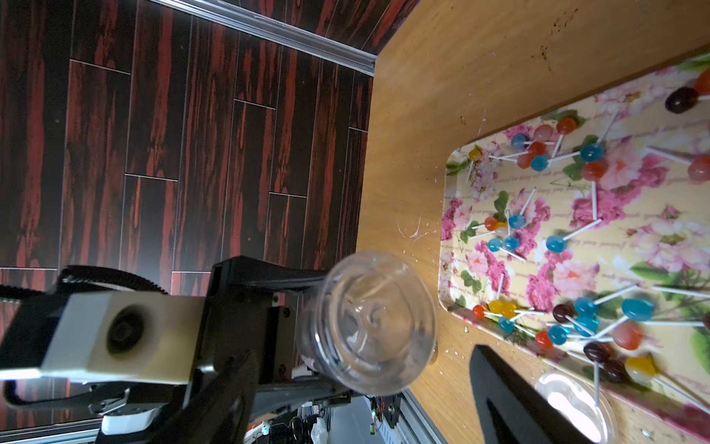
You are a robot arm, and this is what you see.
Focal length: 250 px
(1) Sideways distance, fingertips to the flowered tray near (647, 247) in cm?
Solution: right 20.1 centimeters
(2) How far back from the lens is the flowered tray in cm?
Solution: 17.4 centimeters
